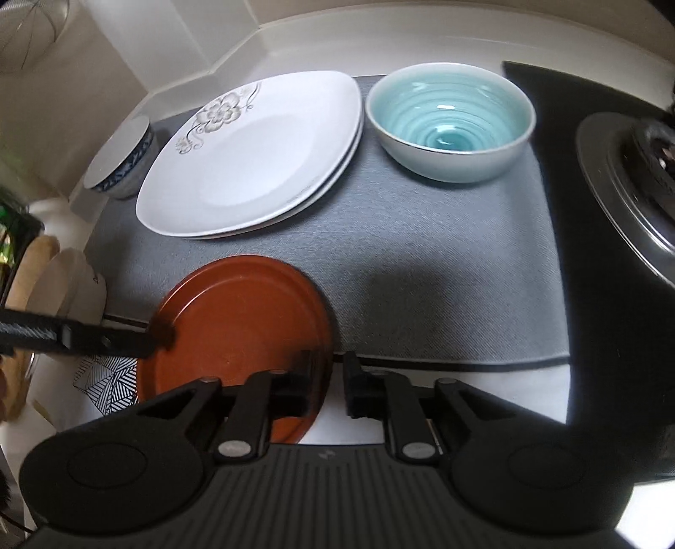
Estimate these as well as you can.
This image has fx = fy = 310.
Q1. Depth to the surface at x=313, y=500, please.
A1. Depth: 4.3 centimetres.

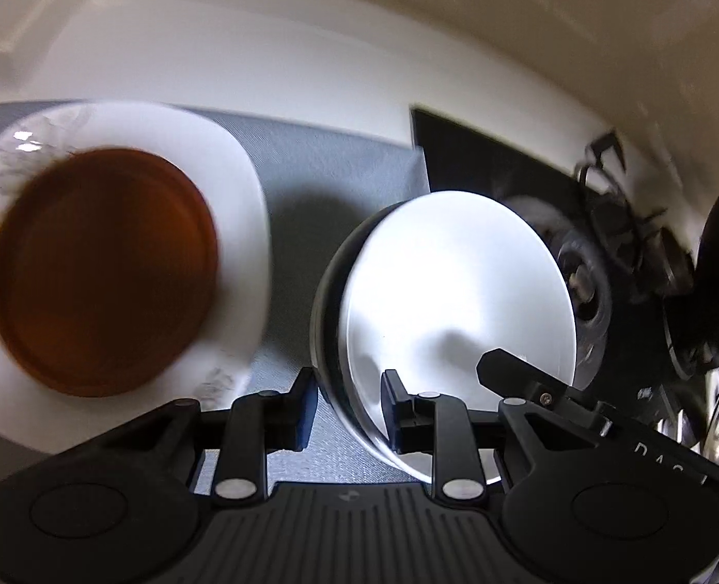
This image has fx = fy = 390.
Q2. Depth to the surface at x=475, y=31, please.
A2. Depth: 34.0 centimetres.

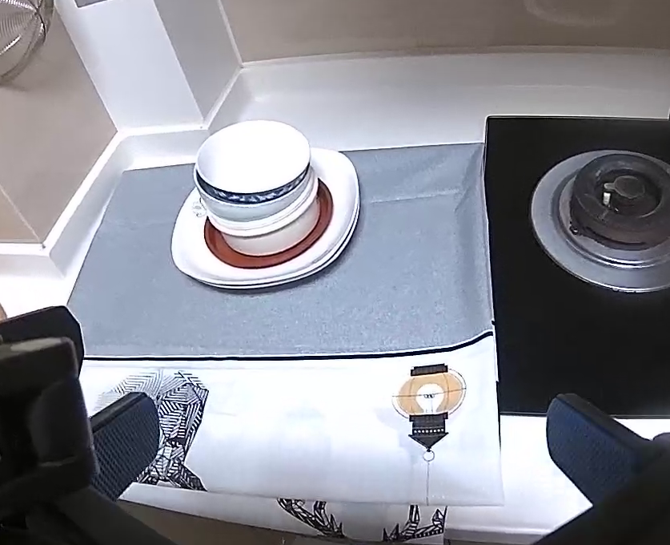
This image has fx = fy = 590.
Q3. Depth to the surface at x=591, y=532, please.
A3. Depth: 6.4 centimetres.

